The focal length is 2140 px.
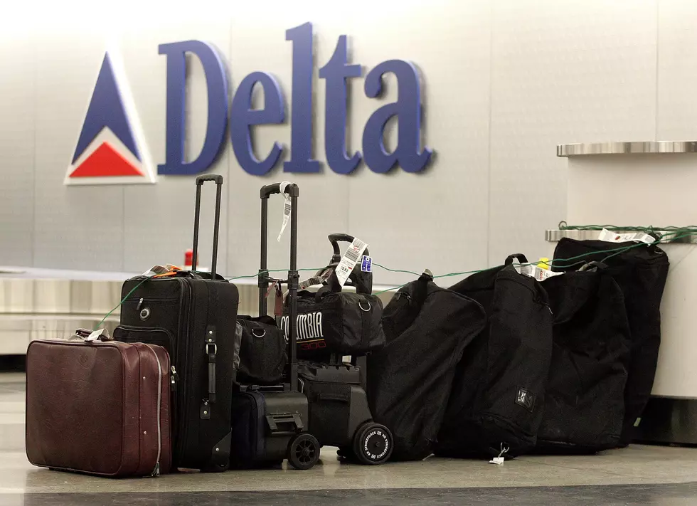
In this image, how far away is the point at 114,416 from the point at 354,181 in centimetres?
990

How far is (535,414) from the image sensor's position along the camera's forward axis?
7.04 m

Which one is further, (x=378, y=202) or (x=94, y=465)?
(x=378, y=202)

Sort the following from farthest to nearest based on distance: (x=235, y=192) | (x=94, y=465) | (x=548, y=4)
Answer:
(x=235, y=192), (x=548, y=4), (x=94, y=465)

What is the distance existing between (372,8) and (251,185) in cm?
209

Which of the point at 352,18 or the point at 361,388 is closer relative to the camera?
the point at 361,388

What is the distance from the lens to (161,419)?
607cm

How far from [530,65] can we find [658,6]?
1348 mm

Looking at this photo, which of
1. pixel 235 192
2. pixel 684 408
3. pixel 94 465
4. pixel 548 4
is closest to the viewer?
pixel 94 465

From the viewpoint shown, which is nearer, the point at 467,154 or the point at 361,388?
the point at 361,388

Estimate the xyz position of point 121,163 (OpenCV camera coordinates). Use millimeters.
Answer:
(-1988, -784, 18766)

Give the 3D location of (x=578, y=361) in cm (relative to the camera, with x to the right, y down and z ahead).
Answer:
(81, 38, 754)

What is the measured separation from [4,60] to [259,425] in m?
14.8

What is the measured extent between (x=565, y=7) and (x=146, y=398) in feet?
26.7

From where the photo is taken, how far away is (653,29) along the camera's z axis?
1285 centimetres

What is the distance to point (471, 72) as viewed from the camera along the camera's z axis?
47.8 feet

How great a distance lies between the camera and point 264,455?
648cm

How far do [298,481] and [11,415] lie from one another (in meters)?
3.71

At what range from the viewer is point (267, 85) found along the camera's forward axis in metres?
16.7

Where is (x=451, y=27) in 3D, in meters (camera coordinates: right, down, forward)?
(0.71, -1.55, 14.77)

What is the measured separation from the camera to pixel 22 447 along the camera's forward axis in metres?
7.70

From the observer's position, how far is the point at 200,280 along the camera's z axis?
6277 millimetres

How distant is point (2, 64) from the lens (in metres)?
20.7
